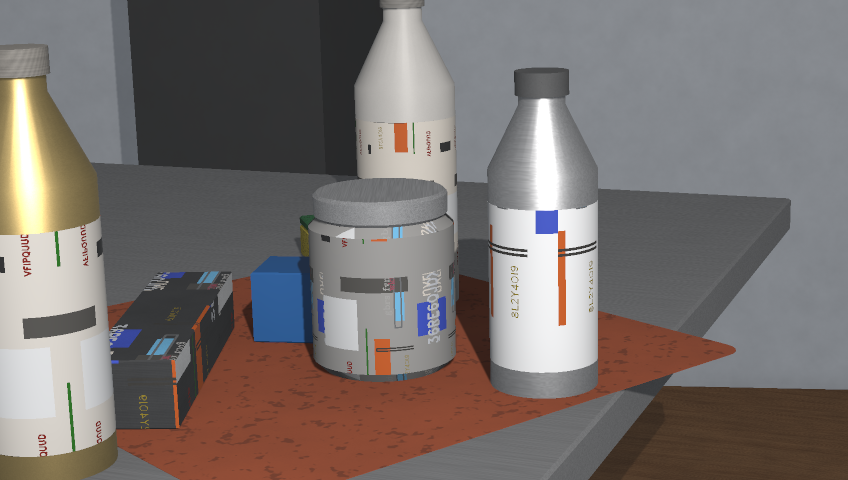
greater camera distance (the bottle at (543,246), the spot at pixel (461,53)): the spot at pixel (461,53)
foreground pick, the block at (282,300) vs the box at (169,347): the box
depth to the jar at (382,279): 0.848 m
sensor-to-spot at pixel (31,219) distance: 0.698 m
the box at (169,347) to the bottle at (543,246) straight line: 0.209 m
